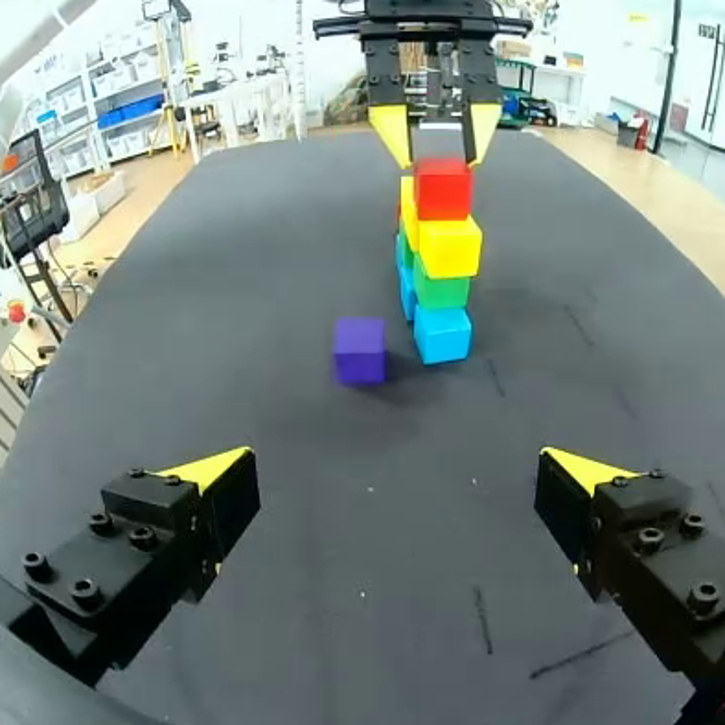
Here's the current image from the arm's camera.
Estimate the purple cube's real width, not how big it looks in the image. Give it in centimetres. Leave out the unit. 3.0
Roughly how long would you say the purple cube is? Give it in centimetres. Leave out the unit. 4.3
Q: distance between the purple cube at (361, 350) and the worktop at (621, 350)? Give it in centimetres. Leave out the unit. 19.4
